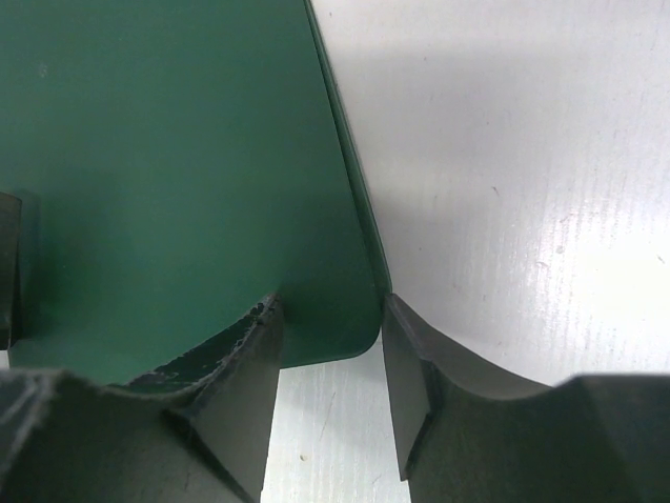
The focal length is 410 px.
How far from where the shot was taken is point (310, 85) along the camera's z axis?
149mm

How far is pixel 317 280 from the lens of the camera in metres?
0.16

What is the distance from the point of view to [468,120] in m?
0.14

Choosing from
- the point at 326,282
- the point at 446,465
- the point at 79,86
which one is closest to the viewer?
the point at 446,465

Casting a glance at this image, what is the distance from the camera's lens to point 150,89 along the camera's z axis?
173mm

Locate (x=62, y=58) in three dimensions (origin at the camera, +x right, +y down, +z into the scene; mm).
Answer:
(-126, -89, 188)

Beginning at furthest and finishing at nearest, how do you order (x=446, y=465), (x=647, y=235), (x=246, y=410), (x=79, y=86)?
(x=79, y=86), (x=647, y=235), (x=246, y=410), (x=446, y=465)

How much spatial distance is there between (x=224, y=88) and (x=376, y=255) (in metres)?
0.09

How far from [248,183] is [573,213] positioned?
4.55 inches

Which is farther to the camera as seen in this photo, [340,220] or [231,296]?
[231,296]

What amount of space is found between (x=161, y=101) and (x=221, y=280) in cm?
8.0

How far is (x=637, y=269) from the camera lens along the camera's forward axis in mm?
123

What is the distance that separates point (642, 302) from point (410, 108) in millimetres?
95

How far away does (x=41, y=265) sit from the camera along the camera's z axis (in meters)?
0.21

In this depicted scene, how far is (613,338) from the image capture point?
0.417 feet

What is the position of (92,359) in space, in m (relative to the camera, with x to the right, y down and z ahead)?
(-0.123, 0.054, 0.205)

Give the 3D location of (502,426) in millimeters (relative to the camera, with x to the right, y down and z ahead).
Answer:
(20, 21, 48)

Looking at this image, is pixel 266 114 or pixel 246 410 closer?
pixel 246 410

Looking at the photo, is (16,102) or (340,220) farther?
(16,102)

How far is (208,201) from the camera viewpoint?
170 millimetres

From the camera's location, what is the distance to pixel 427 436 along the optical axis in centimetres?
7.6

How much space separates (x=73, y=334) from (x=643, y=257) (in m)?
0.25

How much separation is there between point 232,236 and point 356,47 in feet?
0.28
